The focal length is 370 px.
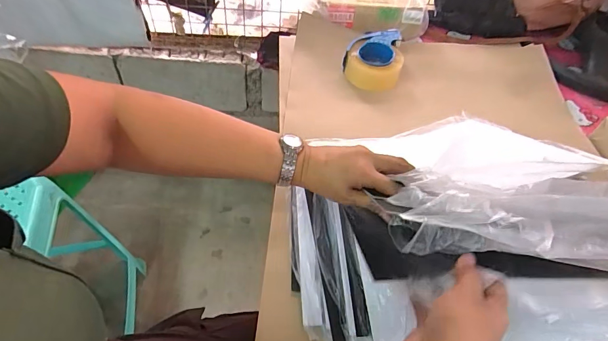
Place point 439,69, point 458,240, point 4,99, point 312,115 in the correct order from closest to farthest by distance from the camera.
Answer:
point 4,99 < point 458,240 < point 312,115 < point 439,69

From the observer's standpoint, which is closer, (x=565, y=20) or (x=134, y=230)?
(x=565, y=20)

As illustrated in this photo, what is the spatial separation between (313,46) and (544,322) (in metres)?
0.671

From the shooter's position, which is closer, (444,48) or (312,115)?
(312,115)

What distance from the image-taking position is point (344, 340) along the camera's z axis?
44.8cm

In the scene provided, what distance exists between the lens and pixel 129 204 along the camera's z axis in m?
1.375

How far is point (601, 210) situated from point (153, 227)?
128.1 cm

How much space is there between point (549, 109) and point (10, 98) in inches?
36.13

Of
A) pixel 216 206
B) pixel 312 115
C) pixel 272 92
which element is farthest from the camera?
pixel 216 206

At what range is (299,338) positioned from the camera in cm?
46.9

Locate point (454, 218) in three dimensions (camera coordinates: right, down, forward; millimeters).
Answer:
(140, 45, 343)

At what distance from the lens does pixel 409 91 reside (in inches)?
30.92

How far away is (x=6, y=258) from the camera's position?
0.224 metres

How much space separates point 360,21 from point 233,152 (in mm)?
660

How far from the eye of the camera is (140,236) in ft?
4.283

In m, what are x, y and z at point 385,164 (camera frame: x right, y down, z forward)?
(0.090, -0.006, 0.406)

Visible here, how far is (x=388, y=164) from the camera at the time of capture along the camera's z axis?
0.407 m

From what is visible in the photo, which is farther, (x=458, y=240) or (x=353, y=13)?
(x=353, y=13)

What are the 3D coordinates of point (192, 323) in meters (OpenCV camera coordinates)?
(-0.174, 0.240, 0.576)

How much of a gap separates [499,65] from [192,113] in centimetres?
80.9

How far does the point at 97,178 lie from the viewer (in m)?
1.404

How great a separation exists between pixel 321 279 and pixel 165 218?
1.018 metres

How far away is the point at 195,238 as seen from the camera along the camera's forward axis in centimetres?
131.2
